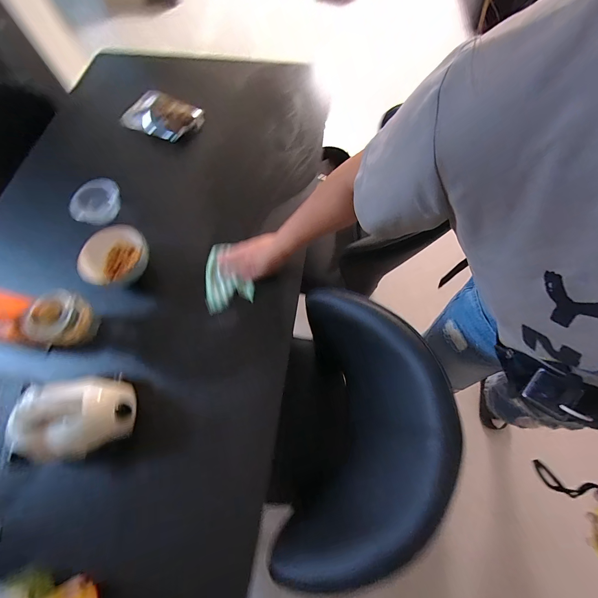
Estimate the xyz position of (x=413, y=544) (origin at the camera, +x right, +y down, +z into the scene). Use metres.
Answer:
(0.151, 0.324, 0.391)

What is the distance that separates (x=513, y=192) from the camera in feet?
0.682

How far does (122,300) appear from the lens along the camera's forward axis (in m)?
0.630

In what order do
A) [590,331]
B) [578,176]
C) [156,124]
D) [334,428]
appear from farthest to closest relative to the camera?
1. [156,124]
2. [334,428]
3. [590,331]
4. [578,176]

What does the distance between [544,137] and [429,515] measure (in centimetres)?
44.6

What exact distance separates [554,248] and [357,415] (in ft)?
1.554

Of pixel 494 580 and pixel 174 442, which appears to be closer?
pixel 174 442

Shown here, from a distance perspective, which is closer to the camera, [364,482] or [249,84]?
[364,482]

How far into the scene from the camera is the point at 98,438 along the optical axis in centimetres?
46.9

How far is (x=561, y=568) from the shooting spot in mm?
985

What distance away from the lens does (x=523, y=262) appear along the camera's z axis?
246 mm

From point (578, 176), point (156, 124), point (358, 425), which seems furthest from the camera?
point (156, 124)

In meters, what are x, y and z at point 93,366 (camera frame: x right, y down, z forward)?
(-0.408, 0.133, 0.587)

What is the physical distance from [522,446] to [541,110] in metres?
1.344

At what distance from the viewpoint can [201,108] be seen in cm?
84.1

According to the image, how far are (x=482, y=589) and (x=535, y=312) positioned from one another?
1.347 metres

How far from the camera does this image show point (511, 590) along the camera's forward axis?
101.6 centimetres

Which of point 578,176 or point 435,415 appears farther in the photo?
point 435,415

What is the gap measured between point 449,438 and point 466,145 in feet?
1.260

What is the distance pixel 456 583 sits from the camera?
1.069m

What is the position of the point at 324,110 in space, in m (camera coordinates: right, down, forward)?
(0.076, -0.562, 0.880)

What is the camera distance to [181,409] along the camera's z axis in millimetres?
532

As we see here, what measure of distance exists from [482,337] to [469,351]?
5.5cm
